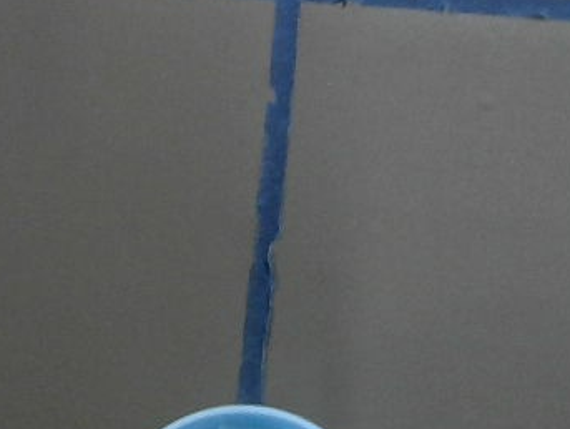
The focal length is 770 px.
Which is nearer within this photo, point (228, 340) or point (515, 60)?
point (228, 340)

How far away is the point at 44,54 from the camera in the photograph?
31.5 cm

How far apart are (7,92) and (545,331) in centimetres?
23.6

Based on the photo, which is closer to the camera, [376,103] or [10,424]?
[10,424]

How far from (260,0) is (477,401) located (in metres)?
0.182

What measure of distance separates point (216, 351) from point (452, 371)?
9.1 centimetres

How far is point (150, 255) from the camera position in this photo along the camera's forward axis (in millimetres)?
305

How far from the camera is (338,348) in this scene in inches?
11.93

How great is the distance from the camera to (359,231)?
1.017 feet

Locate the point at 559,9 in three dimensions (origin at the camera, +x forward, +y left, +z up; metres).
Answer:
(0.327, -0.114, 0.086)

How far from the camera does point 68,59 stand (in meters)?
0.315

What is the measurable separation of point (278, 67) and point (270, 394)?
0.432 feet

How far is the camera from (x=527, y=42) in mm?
324

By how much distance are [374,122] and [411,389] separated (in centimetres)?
10.6

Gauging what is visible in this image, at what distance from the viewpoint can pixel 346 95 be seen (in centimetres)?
31.7

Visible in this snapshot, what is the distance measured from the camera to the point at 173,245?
1.003ft

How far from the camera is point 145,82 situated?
0.315 metres

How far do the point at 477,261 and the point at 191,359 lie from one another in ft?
0.388

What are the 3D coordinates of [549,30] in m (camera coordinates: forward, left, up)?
(0.325, -0.109, 0.076)

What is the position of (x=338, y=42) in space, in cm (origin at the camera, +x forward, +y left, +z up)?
(32.0, -2.2, 7.2)
